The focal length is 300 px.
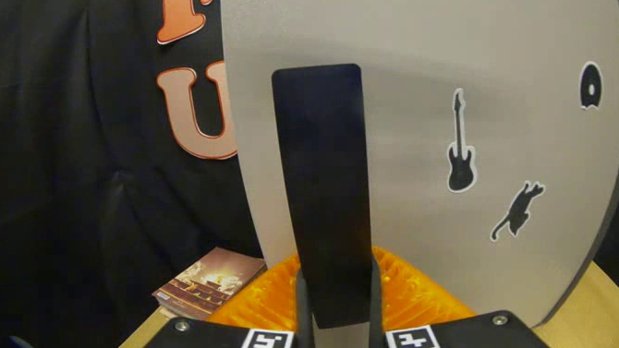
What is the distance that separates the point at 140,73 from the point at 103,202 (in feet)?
1.75

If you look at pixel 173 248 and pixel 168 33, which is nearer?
pixel 168 33

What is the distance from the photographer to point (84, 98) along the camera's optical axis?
83.8 cm

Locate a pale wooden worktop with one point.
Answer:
[600, 327]

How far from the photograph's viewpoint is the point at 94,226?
860 millimetres

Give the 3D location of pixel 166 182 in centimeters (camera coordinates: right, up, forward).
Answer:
(-47.9, -4.8, 94.2)

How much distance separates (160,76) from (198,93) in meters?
0.17

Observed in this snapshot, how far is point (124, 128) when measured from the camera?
0.91 m

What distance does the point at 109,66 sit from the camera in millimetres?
845

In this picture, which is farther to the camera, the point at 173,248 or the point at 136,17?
the point at 173,248

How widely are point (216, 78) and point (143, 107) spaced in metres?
0.33

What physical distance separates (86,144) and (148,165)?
0.852 feet

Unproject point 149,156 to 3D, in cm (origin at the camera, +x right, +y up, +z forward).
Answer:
(-54.4, 4.6, 92.6)

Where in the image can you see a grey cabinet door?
(427, 60)

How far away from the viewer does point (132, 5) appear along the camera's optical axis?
73.6cm

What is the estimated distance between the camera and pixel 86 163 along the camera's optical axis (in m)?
0.85

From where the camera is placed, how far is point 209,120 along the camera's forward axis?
79.9 cm

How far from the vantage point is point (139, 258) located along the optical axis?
3.249 ft
